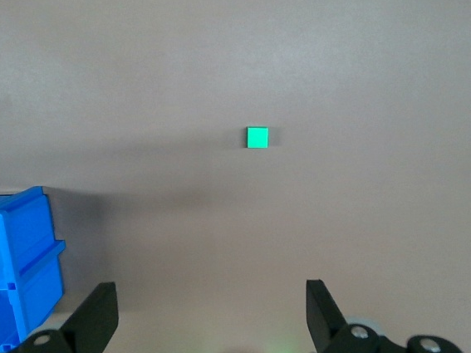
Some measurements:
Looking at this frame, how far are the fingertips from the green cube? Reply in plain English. approx 41.6 centimeters
